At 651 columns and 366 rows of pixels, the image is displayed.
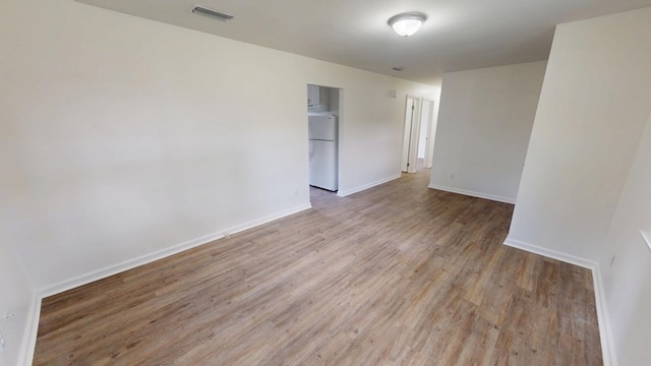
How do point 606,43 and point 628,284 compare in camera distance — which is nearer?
point 628,284

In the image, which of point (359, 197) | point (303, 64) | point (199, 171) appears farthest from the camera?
point (359, 197)

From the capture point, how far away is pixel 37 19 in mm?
1763

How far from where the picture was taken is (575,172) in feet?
7.91

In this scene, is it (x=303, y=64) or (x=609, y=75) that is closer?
(x=609, y=75)

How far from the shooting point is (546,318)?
1.84m

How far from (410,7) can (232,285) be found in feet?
9.33

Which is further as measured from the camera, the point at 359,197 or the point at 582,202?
the point at 359,197

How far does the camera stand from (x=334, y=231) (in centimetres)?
329

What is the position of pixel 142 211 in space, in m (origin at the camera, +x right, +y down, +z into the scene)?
(-1.87, 0.30, 2.46)

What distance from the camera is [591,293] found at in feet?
6.94

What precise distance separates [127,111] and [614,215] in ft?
15.3

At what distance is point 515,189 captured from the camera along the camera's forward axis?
4.29 m

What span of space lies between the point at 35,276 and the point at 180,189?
1258 millimetres

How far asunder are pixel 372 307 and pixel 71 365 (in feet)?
6.64

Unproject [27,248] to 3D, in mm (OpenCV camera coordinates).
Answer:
(-2399, 529, 1940)

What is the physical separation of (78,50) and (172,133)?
0.89m

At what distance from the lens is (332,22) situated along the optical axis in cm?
227

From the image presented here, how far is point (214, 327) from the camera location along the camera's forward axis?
1.78 meters

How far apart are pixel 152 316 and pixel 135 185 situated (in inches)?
49.2

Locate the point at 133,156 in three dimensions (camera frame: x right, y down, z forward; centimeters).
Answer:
(-185, -26, 232)

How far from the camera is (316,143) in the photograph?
504 centimetres

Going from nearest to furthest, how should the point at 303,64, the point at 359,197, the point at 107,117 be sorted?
the point at 107,117 → the point at 303,64 → the point at 359,197
